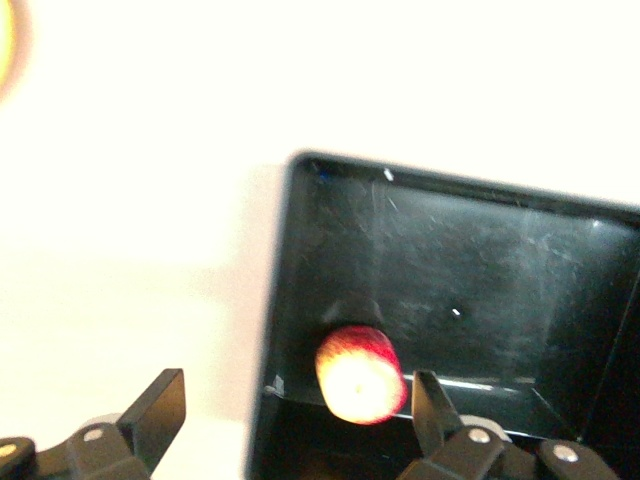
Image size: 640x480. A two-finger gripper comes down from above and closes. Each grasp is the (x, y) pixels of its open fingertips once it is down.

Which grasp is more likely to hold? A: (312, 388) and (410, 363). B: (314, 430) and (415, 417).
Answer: A

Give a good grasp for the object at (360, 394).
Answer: [[306, 377], [411, 367]]

